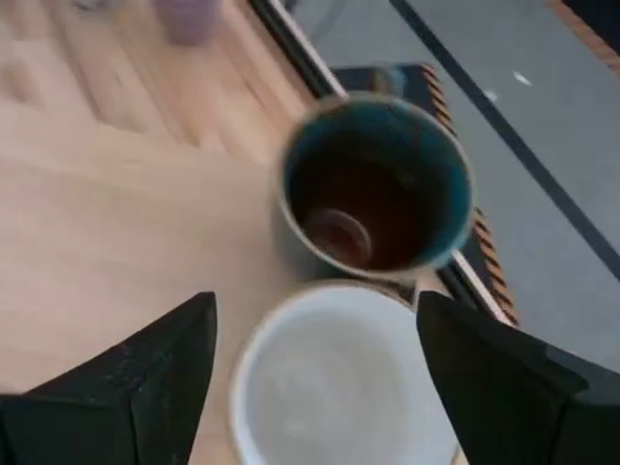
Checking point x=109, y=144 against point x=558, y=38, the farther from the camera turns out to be point x=558, y=38.
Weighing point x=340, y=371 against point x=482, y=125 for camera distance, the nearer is point x=340, y=371.
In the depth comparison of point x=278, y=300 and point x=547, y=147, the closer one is point x=278, y=300.
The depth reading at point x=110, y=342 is 268 mm.
